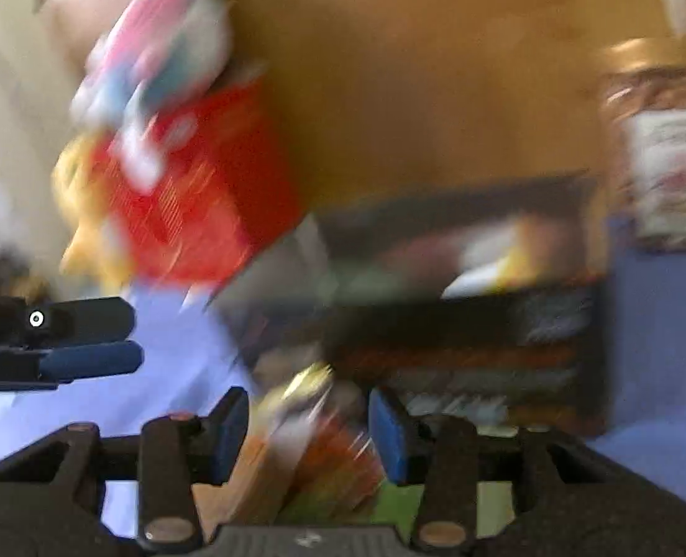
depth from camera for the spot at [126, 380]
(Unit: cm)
37.5 centimeters

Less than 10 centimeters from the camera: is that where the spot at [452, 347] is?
Nope

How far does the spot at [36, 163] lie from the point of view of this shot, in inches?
26.4 inches

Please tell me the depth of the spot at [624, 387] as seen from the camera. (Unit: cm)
19.9 centimeters

